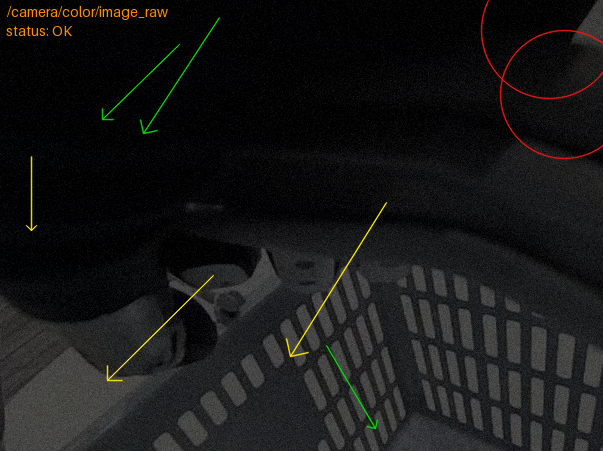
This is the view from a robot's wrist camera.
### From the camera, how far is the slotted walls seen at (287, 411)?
9.3 in.

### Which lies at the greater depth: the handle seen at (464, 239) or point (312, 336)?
Point (312, 336).

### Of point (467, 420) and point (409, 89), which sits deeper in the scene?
Point (467, 420).

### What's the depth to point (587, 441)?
9.9 in.

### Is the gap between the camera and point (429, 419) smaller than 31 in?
Yes.

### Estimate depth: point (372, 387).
11.5 in.

